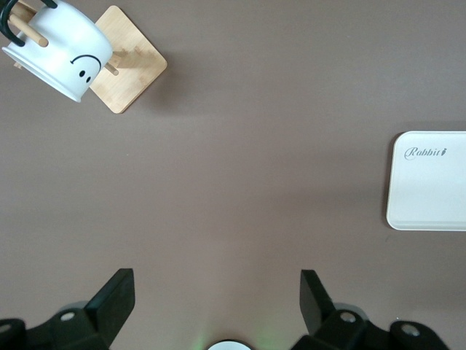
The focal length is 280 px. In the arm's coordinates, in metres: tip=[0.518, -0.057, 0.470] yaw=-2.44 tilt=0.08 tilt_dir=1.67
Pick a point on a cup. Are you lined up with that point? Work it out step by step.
Cup: at (78, 50)
Where the gripper would land: (240, 172)
Error right in the image ≈ -0.183 m
Error up in the image ≈ 0.188 m
Image right, in the arm's axes = (cos(yaw), sin(yaw)) = (cos(-2.44), sin(-2.44)) = (-0.764, -0.645)
Image up, in the arm's axes = (-sin(yaw), cos(yaw)) = (0.645, -0.764)
Move = error right × image right + error up × image up = -0.183 × (-0.764, -0.645) + 0.188 × (0.645, -0.764) = (0.261, -0.026) m
New position = tip + move = (0.518, -0.057) + (0.261, -0.026) = (0.779, -0.083) m
Length of the move = √(0.261² + (-0.026)²) = 0.262 m
Lined up (within 0.02 m)? 0.262 ≥ 0.02, so no
